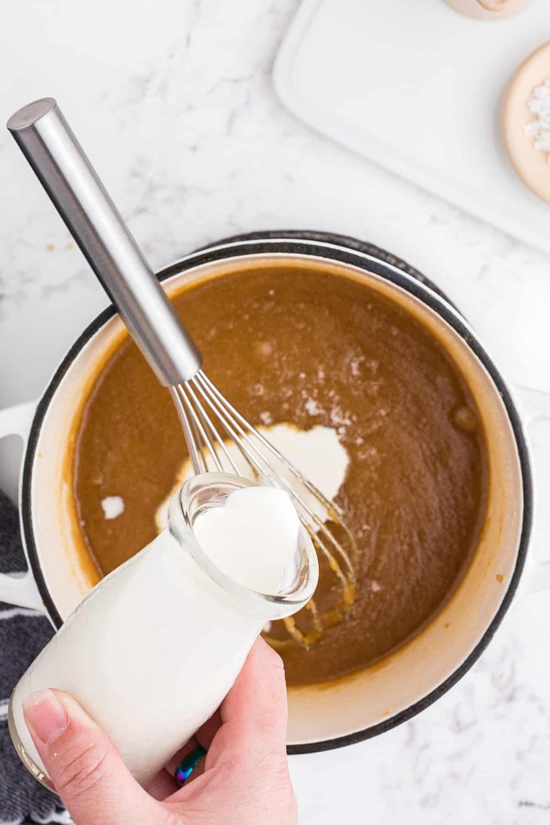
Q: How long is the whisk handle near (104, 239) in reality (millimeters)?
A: 121 mm.
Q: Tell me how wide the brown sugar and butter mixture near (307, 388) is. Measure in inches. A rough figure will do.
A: 7 in.
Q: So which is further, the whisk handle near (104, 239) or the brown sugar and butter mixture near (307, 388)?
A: The brown sugar and butter mixture.
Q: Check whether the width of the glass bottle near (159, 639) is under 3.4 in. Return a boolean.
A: True
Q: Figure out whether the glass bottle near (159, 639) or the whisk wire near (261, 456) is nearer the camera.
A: The glass bottle.
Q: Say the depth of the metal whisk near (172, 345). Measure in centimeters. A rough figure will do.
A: 43 cm.
